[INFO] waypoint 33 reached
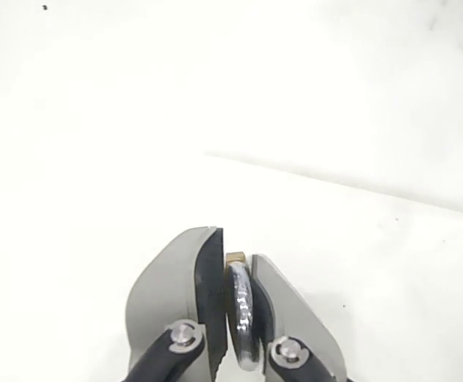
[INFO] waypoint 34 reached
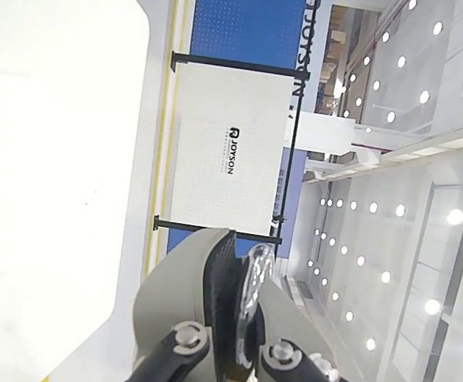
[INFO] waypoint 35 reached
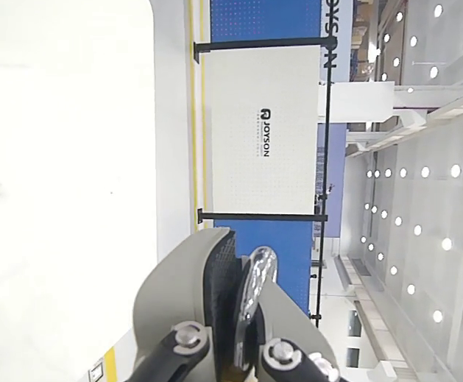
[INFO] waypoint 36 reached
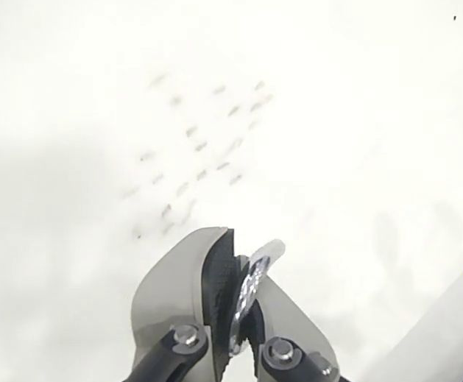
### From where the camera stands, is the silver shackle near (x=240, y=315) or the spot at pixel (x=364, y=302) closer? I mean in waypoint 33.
The silver shackle near (x=240, y=315)

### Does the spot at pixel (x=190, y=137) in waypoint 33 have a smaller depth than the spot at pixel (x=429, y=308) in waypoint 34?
Yes

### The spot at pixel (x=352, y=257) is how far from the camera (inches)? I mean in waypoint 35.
About 422.4 inches

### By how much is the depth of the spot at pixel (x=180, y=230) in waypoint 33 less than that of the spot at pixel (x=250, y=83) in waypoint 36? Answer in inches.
2.0 inches

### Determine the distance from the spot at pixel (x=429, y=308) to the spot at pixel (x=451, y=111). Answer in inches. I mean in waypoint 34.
About 171.1 inches

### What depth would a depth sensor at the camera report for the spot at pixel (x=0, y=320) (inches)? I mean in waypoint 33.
About 6.6 inches

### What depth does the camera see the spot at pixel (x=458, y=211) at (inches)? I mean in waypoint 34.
About 293.4 inches

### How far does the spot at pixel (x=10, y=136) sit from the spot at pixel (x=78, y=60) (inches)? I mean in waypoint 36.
About 1.9 inches

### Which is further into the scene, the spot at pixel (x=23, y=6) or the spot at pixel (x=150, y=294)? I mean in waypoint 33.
The spot at pixel (x=23, y=6)

